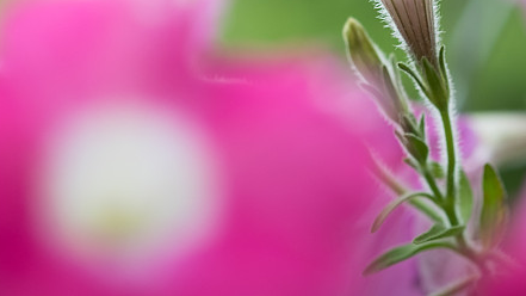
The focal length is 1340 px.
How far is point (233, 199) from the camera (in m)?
0.184
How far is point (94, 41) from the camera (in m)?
0.186
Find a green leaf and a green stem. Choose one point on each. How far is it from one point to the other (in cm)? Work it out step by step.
Green leaf: pixel (401, 254), depth ≈ 23.6 cm
Green stem: pixel (451, 166), depth ≈ 24.4 cm
Difference in the image plane ≈ 1.8 cm
Depth difference = 24.4 − 23.6 = 0.8 cm
Total distance = √(difference in the image plane² + depth difference²) = √(1.8² + 0.8²) = 2.0 cm
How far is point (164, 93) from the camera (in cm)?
18.7
